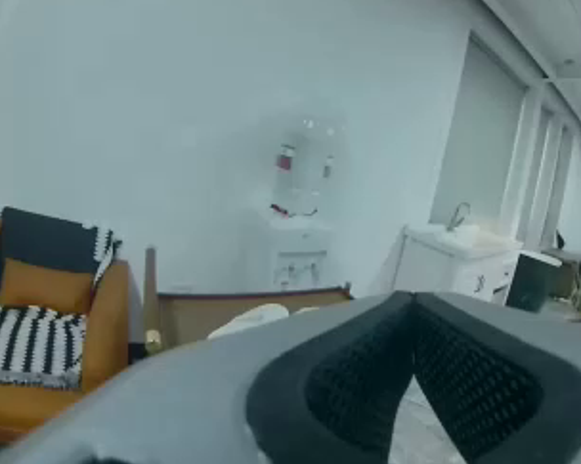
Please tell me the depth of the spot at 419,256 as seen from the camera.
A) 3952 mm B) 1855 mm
B

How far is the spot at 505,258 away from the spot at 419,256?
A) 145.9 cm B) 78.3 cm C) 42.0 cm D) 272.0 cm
B

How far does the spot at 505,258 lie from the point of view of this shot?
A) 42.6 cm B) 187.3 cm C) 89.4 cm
B

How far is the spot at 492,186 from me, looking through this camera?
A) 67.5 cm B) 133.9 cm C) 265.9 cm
C

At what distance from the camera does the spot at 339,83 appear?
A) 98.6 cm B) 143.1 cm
B

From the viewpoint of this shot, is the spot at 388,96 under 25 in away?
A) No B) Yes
A

